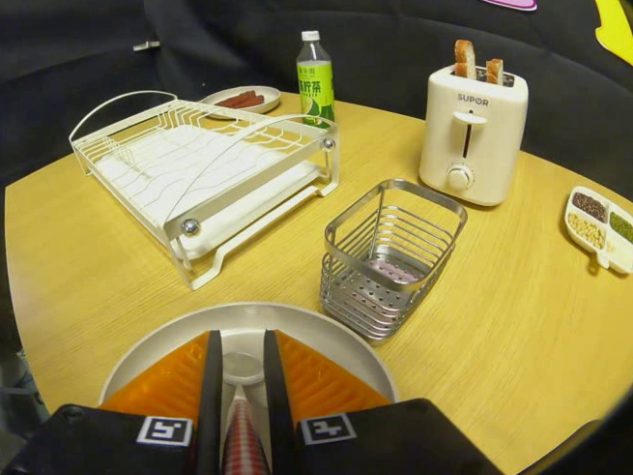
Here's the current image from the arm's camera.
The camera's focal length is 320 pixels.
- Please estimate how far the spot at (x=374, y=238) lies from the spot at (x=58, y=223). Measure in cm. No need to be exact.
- 46 centimeters
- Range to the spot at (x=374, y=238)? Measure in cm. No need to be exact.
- 30 centimeters
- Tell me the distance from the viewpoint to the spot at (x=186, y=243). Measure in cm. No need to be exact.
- 33 centimeters
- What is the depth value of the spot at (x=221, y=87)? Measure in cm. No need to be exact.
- 94 centimeters
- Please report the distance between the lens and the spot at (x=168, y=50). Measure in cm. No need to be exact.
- 85 centimeters
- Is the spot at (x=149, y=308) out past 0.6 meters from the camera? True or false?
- false
